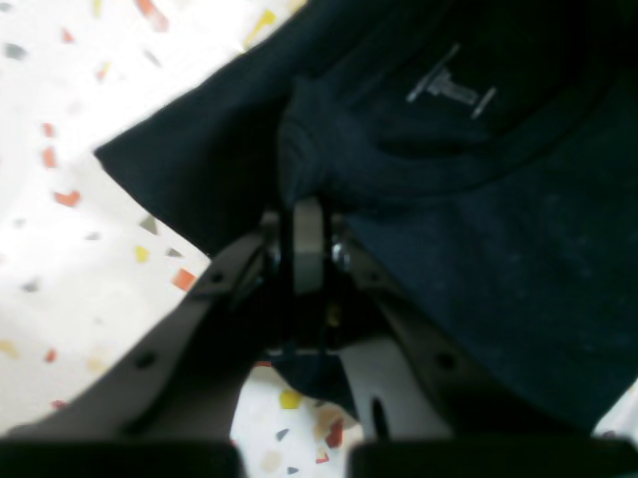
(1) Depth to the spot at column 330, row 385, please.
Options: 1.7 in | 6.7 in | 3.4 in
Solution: 6.7 in
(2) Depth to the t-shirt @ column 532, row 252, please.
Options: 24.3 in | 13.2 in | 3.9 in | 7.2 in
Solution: 7.2 in
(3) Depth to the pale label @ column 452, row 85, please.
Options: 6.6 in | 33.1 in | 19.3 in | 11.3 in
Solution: 6.6 in
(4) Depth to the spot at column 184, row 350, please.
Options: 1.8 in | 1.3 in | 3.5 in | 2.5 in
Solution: 2.5 in
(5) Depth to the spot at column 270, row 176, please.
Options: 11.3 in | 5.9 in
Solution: 5.9 in
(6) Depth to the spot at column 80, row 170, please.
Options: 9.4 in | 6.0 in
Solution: 6.0 in
